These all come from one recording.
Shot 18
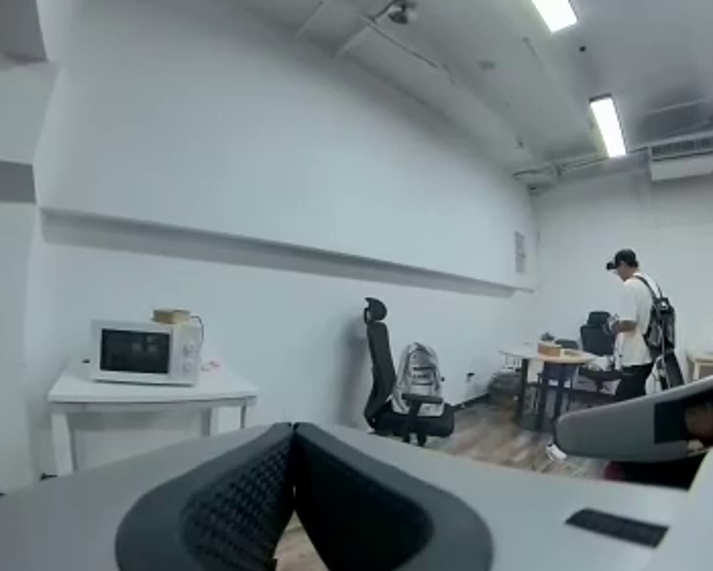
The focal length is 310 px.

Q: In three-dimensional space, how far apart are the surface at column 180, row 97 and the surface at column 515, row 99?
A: About 3.27 m.
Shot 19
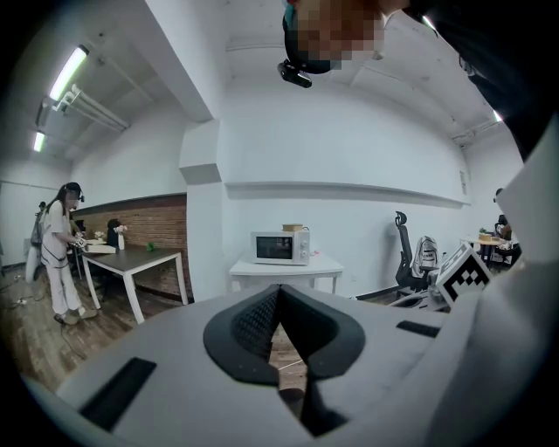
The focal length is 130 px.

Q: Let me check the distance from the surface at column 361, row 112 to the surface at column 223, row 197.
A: About 2.07 m.
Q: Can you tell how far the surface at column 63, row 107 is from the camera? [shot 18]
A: About 0.92 m.
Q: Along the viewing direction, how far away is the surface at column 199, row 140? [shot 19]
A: About 1.06 m.
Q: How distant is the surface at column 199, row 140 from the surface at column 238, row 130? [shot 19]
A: About 0.43 m.
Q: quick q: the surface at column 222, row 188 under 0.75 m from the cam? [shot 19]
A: No.
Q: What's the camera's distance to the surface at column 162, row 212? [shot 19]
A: About 1.40 m.
